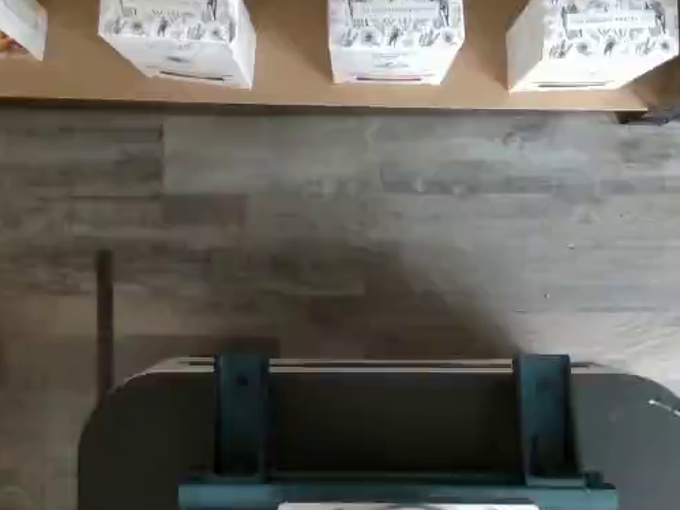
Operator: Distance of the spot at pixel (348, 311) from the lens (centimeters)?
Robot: 100.0 centimeters
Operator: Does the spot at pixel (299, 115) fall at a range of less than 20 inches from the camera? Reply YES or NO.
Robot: NO
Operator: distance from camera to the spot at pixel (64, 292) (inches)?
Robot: 39.7 inches
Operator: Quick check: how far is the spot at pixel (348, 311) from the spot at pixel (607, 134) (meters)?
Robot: 0.378 meters
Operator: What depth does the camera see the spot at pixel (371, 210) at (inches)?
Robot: 39.4 inches
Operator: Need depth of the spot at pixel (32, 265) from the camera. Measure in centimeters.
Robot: 101.0 centimeters
